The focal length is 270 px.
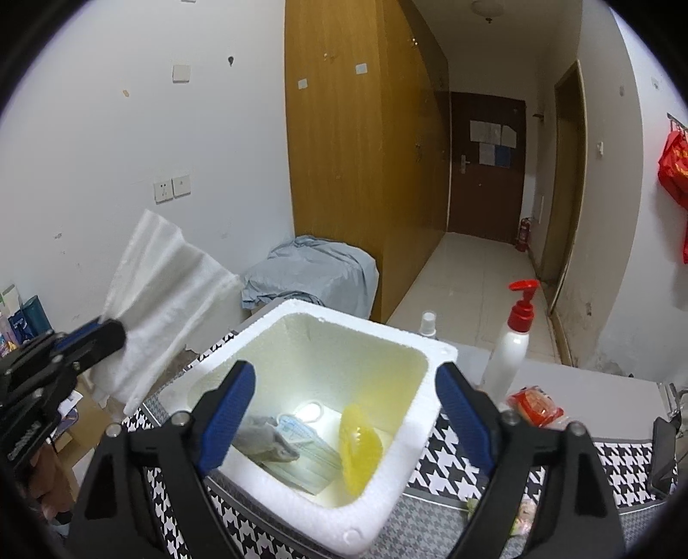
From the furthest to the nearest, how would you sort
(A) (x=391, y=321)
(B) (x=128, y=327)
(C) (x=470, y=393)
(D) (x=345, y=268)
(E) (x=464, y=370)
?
(A) (x=391, y=321) > (D) (x=345, y=268) > (E) (x=464, y=370) > (B) (x=128, y=327) > (C) (x=470, y=393)

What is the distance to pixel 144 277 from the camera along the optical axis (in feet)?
0.37

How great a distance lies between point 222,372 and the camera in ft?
0.63

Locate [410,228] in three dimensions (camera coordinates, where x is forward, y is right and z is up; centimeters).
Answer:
(181.0, 47.0, 45.5)

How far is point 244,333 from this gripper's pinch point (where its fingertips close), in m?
0.14

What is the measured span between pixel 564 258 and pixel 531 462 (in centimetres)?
276.8

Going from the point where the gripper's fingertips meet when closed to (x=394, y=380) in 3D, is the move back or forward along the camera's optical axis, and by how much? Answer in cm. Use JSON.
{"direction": "forward", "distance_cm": 9.6}

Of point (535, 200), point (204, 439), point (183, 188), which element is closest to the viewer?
point (204, 439)

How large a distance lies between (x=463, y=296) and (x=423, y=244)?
2.043ft

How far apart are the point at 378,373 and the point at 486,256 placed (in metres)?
3.03

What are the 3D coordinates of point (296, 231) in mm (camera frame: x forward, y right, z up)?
(1626, -306, 390)

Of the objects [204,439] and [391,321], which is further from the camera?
[391,321]

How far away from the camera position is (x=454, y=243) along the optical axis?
3148mm

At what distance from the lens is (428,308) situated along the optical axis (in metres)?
1.90

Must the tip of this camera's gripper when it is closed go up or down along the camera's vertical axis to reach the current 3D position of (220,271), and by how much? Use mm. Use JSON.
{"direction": "up", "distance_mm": 47}

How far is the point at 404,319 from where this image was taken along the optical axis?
180.0 cm

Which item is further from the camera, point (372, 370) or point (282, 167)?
point (282, 167)

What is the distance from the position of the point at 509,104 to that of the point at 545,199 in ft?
4.71

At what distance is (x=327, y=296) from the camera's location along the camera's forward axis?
1152mm

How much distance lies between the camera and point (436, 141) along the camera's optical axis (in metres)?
2.17

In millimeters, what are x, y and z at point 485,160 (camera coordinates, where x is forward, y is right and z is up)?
(2828, 1880, 1767)

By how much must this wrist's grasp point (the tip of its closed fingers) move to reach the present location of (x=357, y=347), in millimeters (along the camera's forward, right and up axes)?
(107, 10, -13)

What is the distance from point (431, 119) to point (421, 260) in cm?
132.5

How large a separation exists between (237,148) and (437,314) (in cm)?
165.3

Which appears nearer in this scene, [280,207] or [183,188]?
[183,188]

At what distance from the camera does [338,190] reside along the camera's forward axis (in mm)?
1350

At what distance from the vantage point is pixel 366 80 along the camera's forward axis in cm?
97.6
